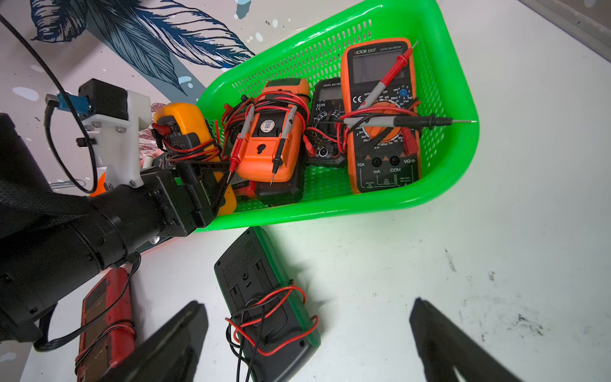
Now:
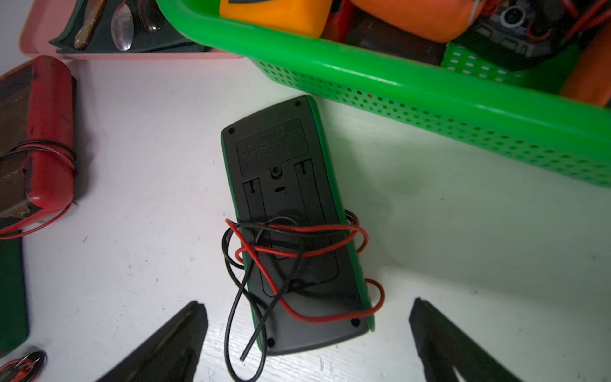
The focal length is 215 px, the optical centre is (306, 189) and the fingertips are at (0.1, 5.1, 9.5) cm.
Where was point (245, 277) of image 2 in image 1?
[240, 349]
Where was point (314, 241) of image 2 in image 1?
[270, 305]
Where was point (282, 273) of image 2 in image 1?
[260, 335]
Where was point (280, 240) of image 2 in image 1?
[254, 315]
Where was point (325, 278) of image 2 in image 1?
[281, 325]
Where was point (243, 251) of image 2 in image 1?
[236, 332]
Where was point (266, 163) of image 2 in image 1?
[239, 273]
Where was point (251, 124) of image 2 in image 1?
[228, 255]
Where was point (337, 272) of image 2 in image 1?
[287, 318]
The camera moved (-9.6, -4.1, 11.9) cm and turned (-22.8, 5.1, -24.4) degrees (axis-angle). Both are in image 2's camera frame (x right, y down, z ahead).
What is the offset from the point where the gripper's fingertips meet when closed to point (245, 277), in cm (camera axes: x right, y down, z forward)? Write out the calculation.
Match in image 1: (240, 349)
Lens distortion: small, but non-square pixels can throw off triangulation
Depth ≈ 14.9 cm
Right of the camera ≈ -4.3 cm
Down from the camera ≈ 5.8 cm
Offset = (right, down, depth) − fingertips = (-4.3, 5.8, 14.9) − (0.1, 5.1, 9.5) = (-4.4, 0.7, 5.4) cm
Would closing now pinch that exact spot? no
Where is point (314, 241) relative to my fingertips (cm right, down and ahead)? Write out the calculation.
Match in image 1: (270, 305)
Lens distortion: small
Without the rotation = (270, 305) rotated by (22.8, -5.1, 24.4) degrees = (231, 188)
Disparity in x = 231 − 314 = -83 px
Pixels from centre = 231 − 306 = -75 px
Depth = (focal length × move right − pixels from centre × move ahead) / disparity = (215 × (-9.6) − (-75) × 11.9) / (-83) = (-2064 − (-892.5)) / (-83) = -1171.5 / (-83) = 14.1 cm
Right of the camera ≈ 0.5 cm
Down from the camera ≈ 3.2 cm
Offset = (right, down, depth) − fingertips = (0.5, 3.2, 14.1) − (0.1, 5.1, 9.5) = (0.4, -1.9, 4.6) cm
Would closing now pinch that exact spot? no
